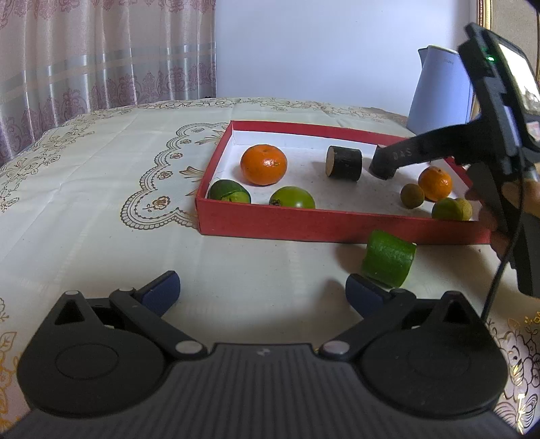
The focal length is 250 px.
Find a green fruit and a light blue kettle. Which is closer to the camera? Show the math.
Green fruit: pixel (289, 196), depth ≈ 18.3 cm
Light blue kettle: pixel (443, 95), depth ≈ 40.1 cm
Compare the depths: 18.3 < 40.1
Closer: green fruit
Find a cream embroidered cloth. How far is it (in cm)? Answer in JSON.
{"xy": [98, 212], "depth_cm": 20.5}
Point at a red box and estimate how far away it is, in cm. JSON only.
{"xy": [223, 218], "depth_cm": 17.7}
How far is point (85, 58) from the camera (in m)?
0.54
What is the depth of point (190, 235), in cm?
19.0
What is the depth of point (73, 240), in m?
0.17
